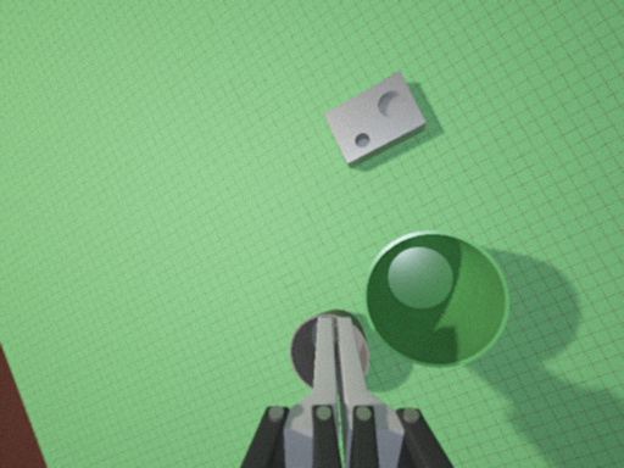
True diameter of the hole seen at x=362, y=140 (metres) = 0.011
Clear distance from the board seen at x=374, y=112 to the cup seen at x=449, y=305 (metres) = 0.067
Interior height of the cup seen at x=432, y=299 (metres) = 0.073
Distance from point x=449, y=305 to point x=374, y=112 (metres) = 0.146
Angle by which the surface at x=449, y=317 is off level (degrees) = 77
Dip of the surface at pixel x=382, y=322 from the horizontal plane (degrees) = 86
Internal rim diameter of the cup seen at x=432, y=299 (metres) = 0.068
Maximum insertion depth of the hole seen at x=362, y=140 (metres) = 0.016
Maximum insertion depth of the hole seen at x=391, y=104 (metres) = 0.008
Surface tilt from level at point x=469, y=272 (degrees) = 79
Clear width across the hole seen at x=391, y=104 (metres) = 0.019
